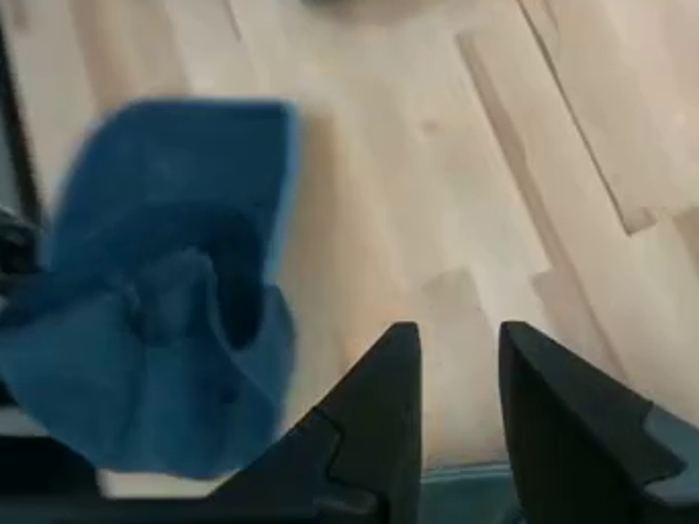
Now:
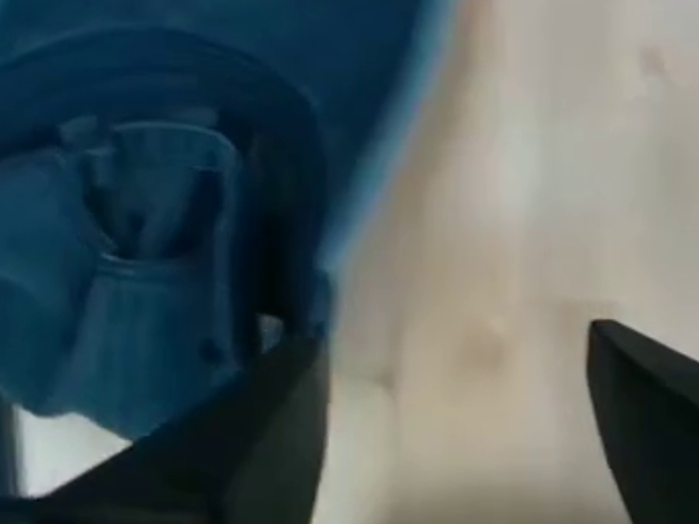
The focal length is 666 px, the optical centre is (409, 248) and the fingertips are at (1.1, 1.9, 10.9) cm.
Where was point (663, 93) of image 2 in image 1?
[441, 140]
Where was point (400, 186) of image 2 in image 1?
[300, 242]
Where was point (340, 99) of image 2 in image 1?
[263, 205]
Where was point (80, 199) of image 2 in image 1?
[124, 319]
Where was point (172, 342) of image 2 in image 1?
[201, 399]
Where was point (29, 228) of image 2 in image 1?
[97, 344]
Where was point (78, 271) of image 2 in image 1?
[131, 365]
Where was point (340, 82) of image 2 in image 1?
[261, 196]
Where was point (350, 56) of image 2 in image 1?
[263, 181]
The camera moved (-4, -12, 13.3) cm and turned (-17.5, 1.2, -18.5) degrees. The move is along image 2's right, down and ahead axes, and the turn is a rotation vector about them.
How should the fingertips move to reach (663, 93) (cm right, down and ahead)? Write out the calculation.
Same point in image 1: (441, 140)
Lens distortion: small
Corrected for the turn = (441, 140) rotated by (17.5, -1.2, 18.5) degrees = (500, -67)
Shift in x = 500 - 663 = -163 px
Pixels from centre = 500 - 409 = 91 px
Depth = (focal length * move right - pixels from centre * move ahead) / shift = (666 * (-4) - 91 * 13.3) / (-163) = (-2664 - 1210.3) / (-163) = -3874.3 / (-163) = 23.8 cm
Right of the camera = (x - centre x) * depth / focal length = (663 - 409) * 23.8 / 666 = 9.1 cm
Down from the camera = (y - centre y) * depth / focal length = (93 - 248) * 23.8 / 666 = -5.5 cm
From the fingertips = (right, down, depth) - fingertips = (9.1, -5.5, 23.8) - (1.1, 1.9, 10.9) = (8.0, -7.4, 12.9) cm
Between the fingers? no
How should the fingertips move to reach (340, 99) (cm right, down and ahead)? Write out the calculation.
Same point in image 1: (263, 205)
Lens distortion: small
Corrected for the turn = (263, 205) rotated by (17.5, -1.2, 18.5) degrees = (294, -60)
Shift in y = -60 - 99 = -159 px
Pixels from centre = -60 - 248 = -308 px
Depth = (focal length * move down - pixels from centre * move ahead) / shift = (666 * (-12) - (-308) * 13.3) / (-159) = (-7992 - (-4096.4)) / (-159) = -3895.6 / (-159) = 24.5 cm
Right of the camera = (x - centre x) * depth / focal length = (340 - 409) * 24.5 / 666 = -2.5 cm
Down from the camera = (y - centre y) * depth / focal length = (99 - 248) * 24.5 / 666 = -5.5 cm
From the fingertips = (right, down, depth) - fingertips = (-2.5, -5.5, 24.5) - (1.1, 1.9, 10.9) = (-3.6, -7.4, 13.6) cm
Between the fingers? no
